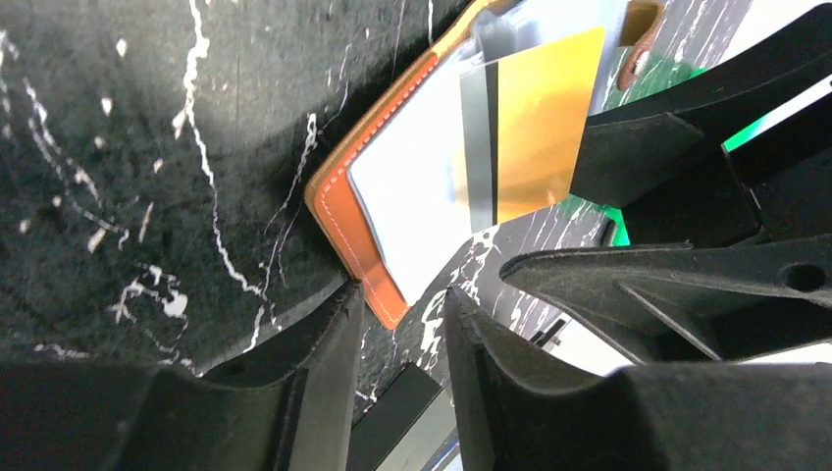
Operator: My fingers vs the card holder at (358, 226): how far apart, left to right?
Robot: left: 13 mm
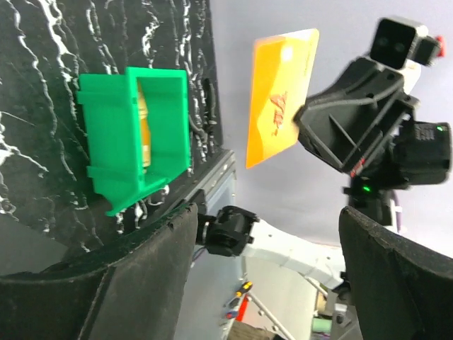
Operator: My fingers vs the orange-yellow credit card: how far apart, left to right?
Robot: right: 9 mm
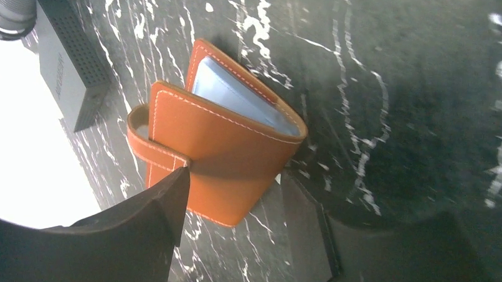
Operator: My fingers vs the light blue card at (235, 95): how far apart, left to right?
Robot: right: 7 mm
